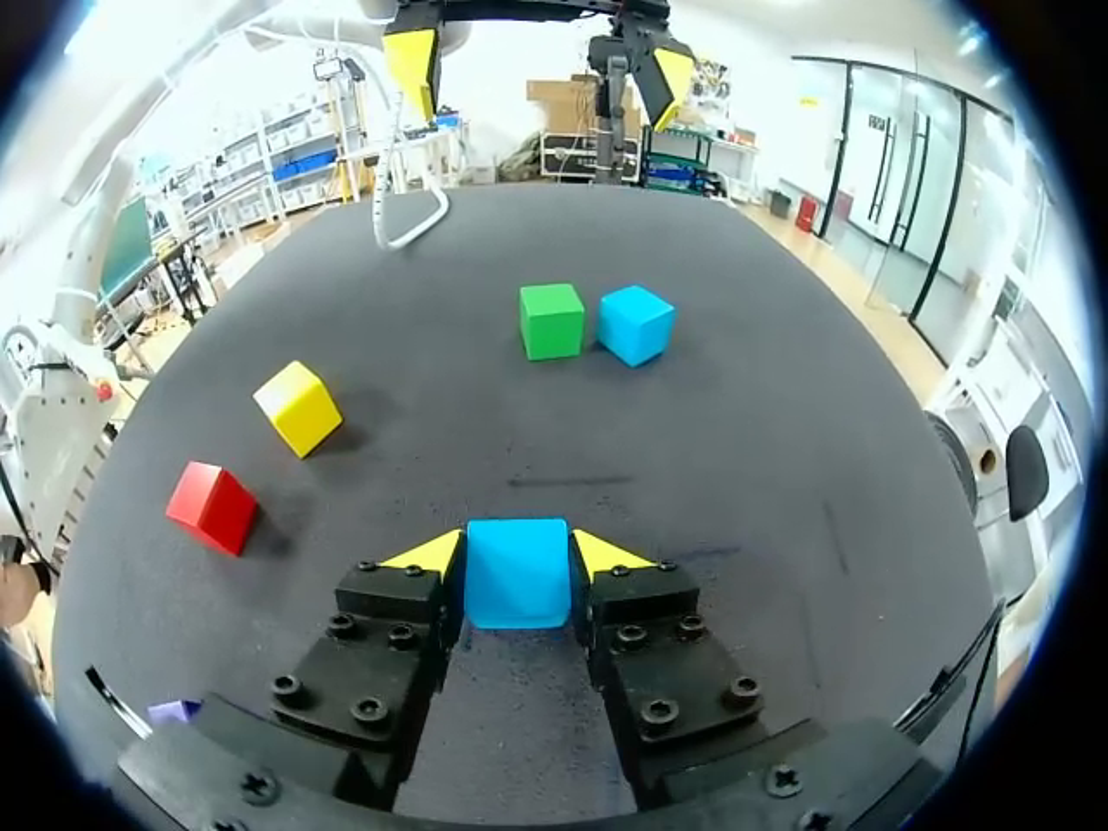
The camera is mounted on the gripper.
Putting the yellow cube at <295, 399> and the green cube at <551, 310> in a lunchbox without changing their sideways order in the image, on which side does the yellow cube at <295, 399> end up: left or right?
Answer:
left
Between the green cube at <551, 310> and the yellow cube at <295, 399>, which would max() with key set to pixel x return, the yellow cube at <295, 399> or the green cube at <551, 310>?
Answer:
the green cube
